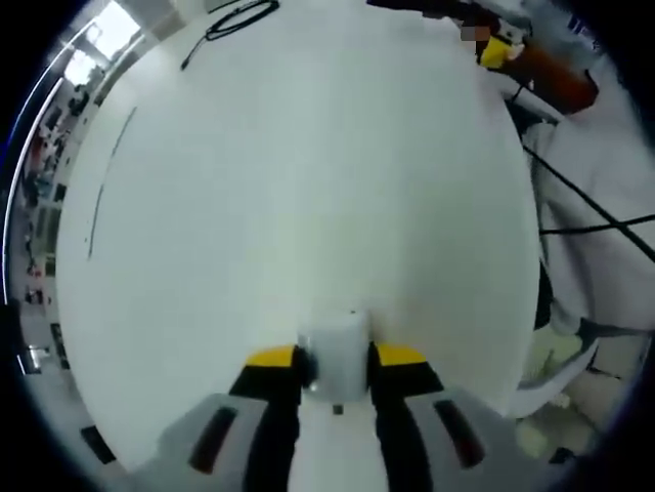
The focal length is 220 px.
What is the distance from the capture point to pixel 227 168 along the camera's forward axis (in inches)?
6.09

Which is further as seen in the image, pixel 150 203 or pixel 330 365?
pixel 150 203

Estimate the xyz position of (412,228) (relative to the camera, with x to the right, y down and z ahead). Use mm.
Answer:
(52, -11, 132)

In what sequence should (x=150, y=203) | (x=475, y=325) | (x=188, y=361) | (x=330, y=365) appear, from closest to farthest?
(x=330, y=365) → (x=475, y=325) → (x=188, y=361) → (x=150, y=203)

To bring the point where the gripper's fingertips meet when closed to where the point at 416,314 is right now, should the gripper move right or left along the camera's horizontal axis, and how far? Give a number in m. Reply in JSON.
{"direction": "right", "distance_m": 0.056}

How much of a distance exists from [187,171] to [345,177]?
148mm

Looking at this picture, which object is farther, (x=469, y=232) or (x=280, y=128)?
(x=280, y=128)

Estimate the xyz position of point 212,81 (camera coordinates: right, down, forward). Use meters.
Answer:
(-0.150, -0.206, 0.180)

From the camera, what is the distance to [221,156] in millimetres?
158

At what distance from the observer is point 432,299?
0.12 metres

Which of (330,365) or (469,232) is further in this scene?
(469,232)

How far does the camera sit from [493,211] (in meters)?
0.12

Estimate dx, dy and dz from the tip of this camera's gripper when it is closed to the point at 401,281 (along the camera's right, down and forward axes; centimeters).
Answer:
(4.6, -2.8, 0.4)

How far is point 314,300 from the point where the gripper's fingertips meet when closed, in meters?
0.02

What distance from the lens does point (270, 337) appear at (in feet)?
0.44

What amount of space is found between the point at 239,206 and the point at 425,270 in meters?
0.14

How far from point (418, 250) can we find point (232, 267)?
12.8 centimetres

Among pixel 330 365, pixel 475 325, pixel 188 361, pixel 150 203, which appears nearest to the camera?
pixel 330 365

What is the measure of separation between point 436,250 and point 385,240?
3.5 cm

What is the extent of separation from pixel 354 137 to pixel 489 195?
0.365 feet

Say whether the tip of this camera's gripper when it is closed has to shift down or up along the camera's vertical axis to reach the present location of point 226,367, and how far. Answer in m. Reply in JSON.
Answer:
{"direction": "down", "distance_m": 0.046}

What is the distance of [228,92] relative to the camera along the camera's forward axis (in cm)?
17.0

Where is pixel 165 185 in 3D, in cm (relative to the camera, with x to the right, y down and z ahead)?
(-17.0, -6.1, 16.5)

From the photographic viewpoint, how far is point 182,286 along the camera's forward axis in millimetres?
148

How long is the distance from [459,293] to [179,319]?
0.22 meters

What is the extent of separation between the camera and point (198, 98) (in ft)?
0.58

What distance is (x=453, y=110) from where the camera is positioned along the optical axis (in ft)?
0.45
